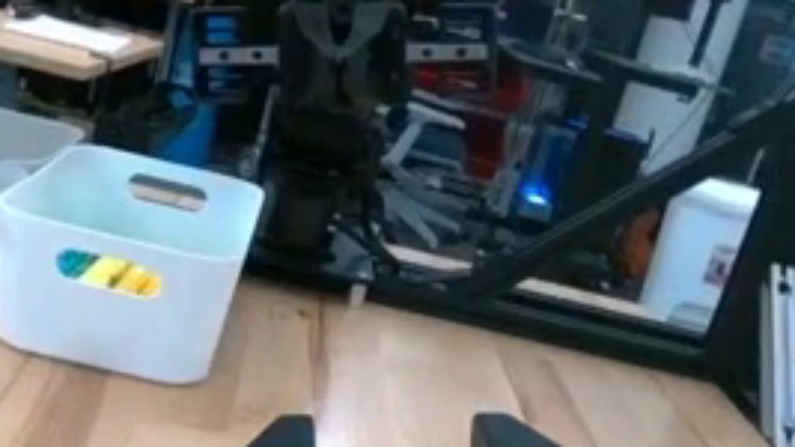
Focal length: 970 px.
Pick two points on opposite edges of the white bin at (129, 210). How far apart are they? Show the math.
Real size ≈ 12.7 cm
Edge pixels: (2, 234), (233, 289)
Apparent size = √((233 - 2)² + (289 - 234)²) = 237 px
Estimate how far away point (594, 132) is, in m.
4.061
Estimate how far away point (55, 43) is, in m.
2.046
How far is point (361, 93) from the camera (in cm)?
59.0
